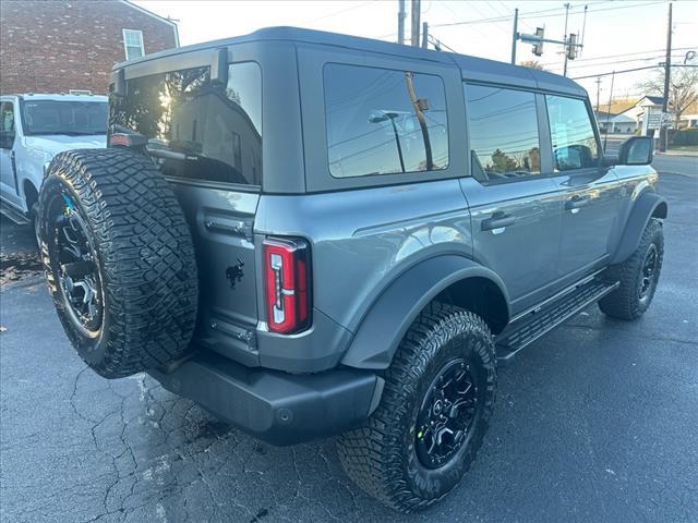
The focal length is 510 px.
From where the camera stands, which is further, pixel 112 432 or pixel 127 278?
pixel 112 432

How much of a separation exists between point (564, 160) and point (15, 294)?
219 inches

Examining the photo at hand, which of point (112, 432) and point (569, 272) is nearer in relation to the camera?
point (112, 432)

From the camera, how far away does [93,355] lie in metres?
2.18

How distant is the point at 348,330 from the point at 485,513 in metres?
1.20

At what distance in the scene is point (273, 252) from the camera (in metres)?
1.85

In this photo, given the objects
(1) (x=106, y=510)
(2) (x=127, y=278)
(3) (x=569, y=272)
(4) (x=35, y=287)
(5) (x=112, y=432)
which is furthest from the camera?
(4) (x=35, y=287)

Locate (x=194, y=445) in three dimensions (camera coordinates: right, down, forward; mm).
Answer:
(-887, 1056, 2918)

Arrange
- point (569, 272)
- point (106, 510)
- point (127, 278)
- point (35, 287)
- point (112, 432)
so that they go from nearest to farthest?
point (127, 278) < point (106, 510) < point (112, 432) < point (569, 272) < point (35, 287)

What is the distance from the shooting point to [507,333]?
3227 mm

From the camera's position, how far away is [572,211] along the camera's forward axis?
136 inches

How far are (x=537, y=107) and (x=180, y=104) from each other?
2202 millimetres

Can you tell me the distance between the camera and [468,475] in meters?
2.69

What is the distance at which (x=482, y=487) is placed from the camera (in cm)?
259

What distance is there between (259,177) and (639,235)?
3.63m

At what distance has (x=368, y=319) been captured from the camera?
207cm

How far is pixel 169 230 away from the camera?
1.97 meters

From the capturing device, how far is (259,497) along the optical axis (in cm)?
251

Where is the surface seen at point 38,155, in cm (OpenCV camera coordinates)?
(-373, -128, 611)

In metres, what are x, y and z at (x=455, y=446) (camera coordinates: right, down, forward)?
(0.54, 0.93, 2.56)

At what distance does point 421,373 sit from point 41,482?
6.69 ft

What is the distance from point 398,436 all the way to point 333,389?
1.40 ft

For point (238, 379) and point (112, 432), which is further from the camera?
point (112, 432)
